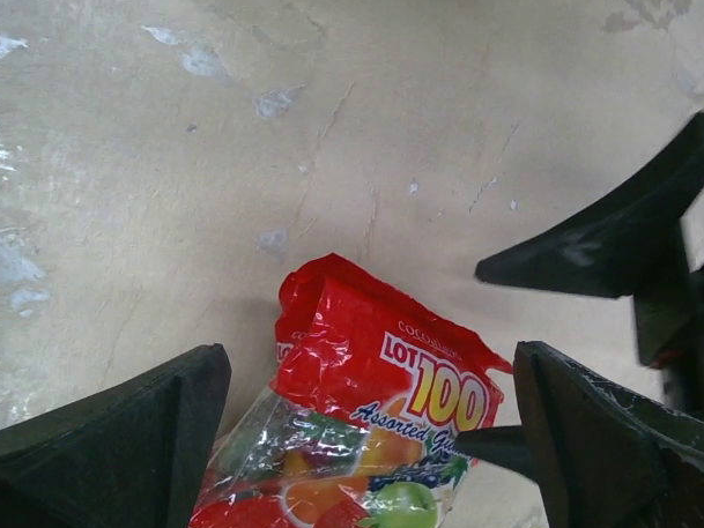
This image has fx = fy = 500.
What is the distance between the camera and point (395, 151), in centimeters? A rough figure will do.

I'd estimate 28cm.

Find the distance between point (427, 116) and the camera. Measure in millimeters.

Approximately 281mm.

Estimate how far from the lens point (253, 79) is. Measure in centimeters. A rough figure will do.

25cm or so.

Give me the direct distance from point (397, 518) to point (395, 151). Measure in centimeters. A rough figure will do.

approx 18cm

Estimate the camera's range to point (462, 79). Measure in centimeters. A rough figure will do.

Looks like 29cm.

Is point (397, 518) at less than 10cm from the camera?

No

